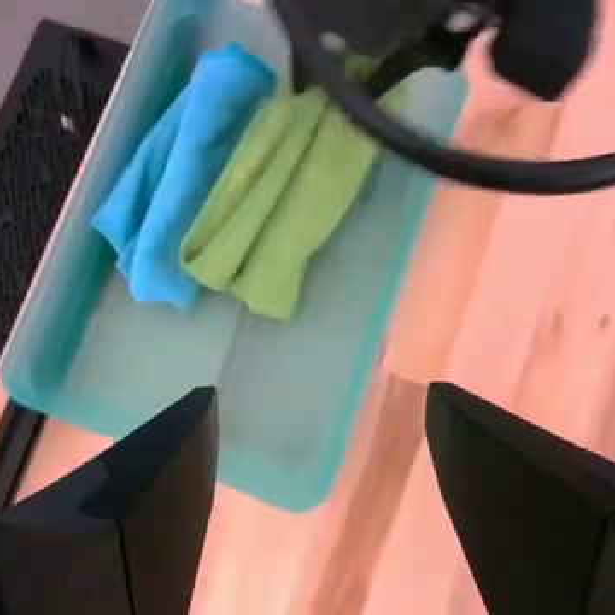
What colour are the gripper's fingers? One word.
Black
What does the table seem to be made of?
Light wood
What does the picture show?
A robot gripper is above a teal bin holding a blue cloth and a green cloth, on a wooden surface.
Give the lateral move that would center the gripper on the sky blue towel at (x=171, y=180). Give it in cm. Just the number. Count right as positive.
-6
